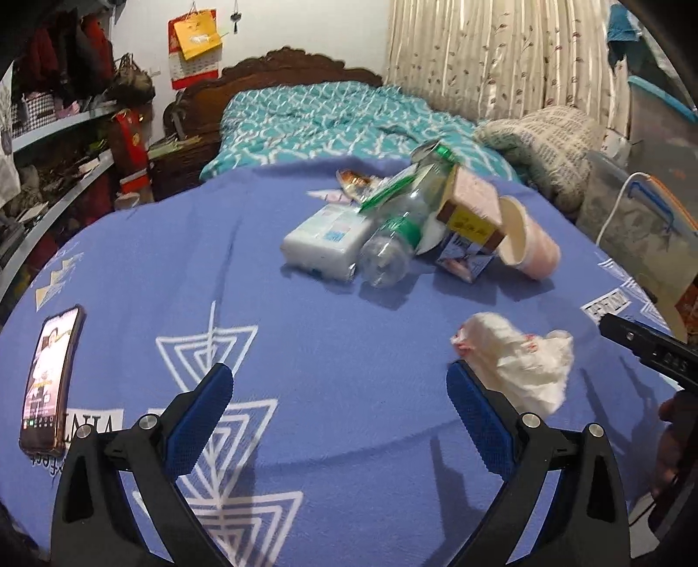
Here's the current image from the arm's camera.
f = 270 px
Query: Which one is less deep in the scene, the pink paper cup @ (530, 247) or the crumpled white plastic bag @ (519, 362)?
1. the pink paper cup
2. the crumpled white plastic bag
Result: 2. the crumpled white plastic bag
Query: does the surface at (465, 474) exceed 0.06 meters in distance from the camera
1. Yes
2. No
Result: 1. Yes
Query: How far from the camera would you say the white tissue pack @ (325, 240) is?
1. 0.053 meters
2. 0.111 meters
3. 0.232 meters
Result: 3. 0.232 meters
Query: Report the depth value at the surface at (139, 198).
1. 1.346 meters
2. 0.748 meters
3. 0.415 meters
Result: 1. 1.346 meters
Query: Which is closer to the camera if you compare the teal quilt @ (332, 118) and the blue blanket @ (306, 332)?
1. the teal quilt
2. the blue blanket
Result: 2. the blue blanket
Query: Depth reading at the surface at (369, 317)?
1. 1.350 meters
2. 0.210 meters
3. 0.725 meters
4. 0.390 meters
Result: 2. 0.210 meters
